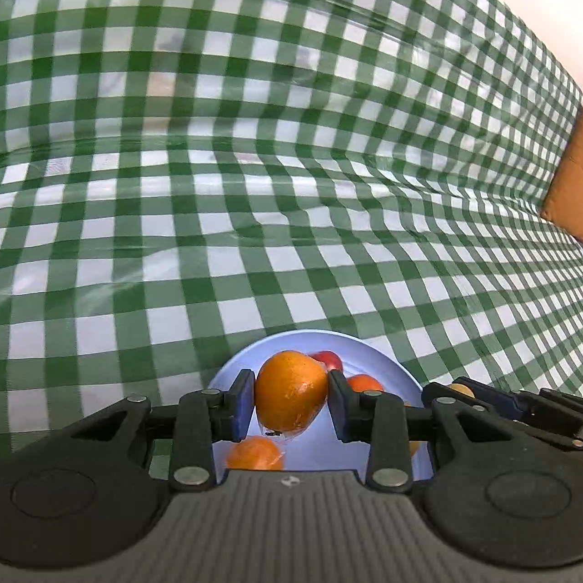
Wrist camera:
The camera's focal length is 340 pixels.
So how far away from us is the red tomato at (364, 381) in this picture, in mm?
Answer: The camera is 245mm from the red tomato at (364, 381).
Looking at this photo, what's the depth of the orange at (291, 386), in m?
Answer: Maybe 0.132m.
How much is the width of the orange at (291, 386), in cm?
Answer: Roughly 3.0cm.
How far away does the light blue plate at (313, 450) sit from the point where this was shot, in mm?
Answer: 230mm or so.
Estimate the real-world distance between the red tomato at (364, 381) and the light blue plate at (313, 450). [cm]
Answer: Around 6.4cm, point to point.
